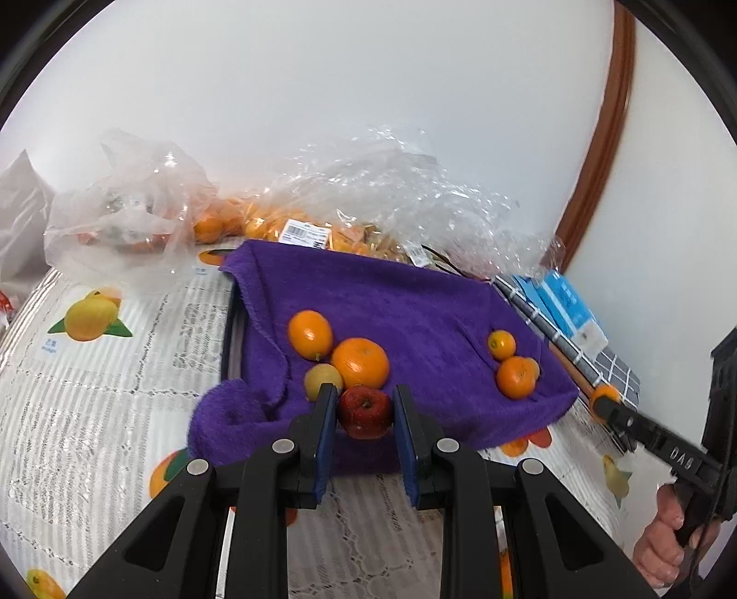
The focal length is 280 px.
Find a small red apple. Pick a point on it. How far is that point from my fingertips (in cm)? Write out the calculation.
Where the fingertips would meet: at (363, 393), depth ≈ 13.1 cm
Small red apple: at (363, 411), depth ≈ 10.7 cm
Forward = object depth - fingertip depth = 10.7 - 13.1 = -2.4 cm
Right of the fingertips ≈ 0.0 cm
Down from the fingertips ≈ 0.1 cm
Straight-line distance = √(forward² + right² + down²) = √((-2.4)² + 0.0² + 0.1²) = 2.4 cm
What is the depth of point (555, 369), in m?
0.264
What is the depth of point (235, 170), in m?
0.334
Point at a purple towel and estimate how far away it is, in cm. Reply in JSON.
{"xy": [405, 304], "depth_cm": 31.5}
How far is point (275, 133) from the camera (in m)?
0.324
